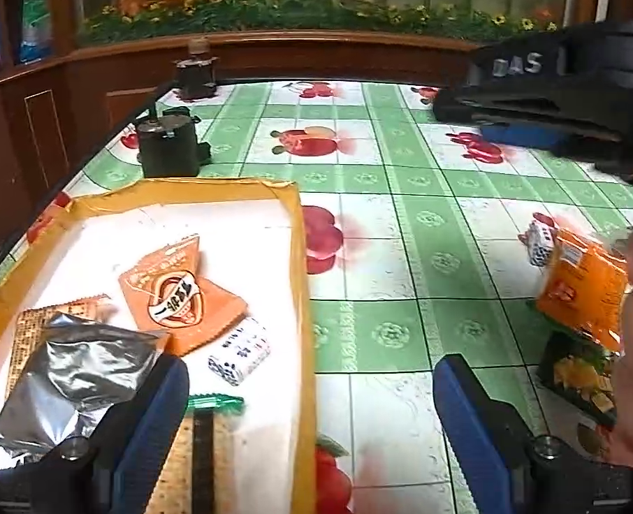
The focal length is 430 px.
closer to camera (the spot at [181, 474] vs the spot at [626, 1]) = The spot at [181, 474].
measured depth of the spot at [81, 152] = 1370 millimetres.
depth to the spot at [631, 223] = 368 millimetres.
the spot at [344, 68] depth from viewpoint = 1252 millimetres.
the spot at [181, 474] distance from the spot at [631, 223] = 463 millimetres.
